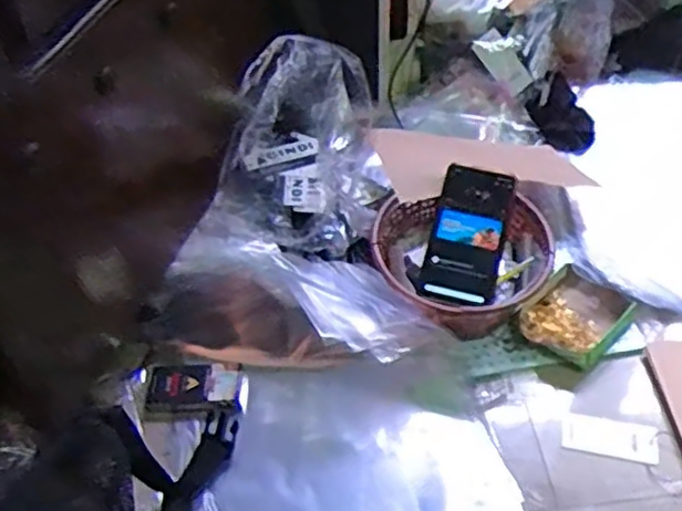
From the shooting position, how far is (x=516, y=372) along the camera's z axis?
2.592ft

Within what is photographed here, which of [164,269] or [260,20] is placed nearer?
[164,269]

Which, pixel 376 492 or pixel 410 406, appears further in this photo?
pixel 410 406

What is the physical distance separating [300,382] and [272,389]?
3.2cm

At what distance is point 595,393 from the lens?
2.507 feet

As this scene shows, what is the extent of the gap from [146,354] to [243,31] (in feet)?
1.32

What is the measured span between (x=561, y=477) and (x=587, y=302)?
0.720 feet

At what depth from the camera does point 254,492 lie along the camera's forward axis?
699 millimetres

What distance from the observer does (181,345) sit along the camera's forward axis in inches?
31.59

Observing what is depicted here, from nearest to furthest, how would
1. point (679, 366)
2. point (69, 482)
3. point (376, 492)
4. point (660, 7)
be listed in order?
point (69, 482) → point (376, 492) → point (679, 366) → point (660, 7)

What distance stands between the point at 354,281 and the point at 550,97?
1.540 feet

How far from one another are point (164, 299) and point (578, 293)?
462 millimetres

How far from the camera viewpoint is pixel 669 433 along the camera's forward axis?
72.5 centimetres

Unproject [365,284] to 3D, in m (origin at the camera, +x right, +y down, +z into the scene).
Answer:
(0.026, 0.030, 0.777)

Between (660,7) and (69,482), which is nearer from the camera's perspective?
(69,482)

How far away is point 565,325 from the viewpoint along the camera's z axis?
814mm

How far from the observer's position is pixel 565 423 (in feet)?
2.45

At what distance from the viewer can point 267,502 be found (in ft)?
2.28

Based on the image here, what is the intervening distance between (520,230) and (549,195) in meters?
0.11

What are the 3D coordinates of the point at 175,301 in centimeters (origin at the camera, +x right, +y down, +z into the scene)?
(-17.9, 5.0, 81.4)

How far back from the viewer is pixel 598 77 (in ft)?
3.61

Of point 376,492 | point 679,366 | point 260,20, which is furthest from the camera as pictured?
point 260,20

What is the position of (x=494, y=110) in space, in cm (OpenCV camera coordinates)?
(20.6, -19.6, 100.8)
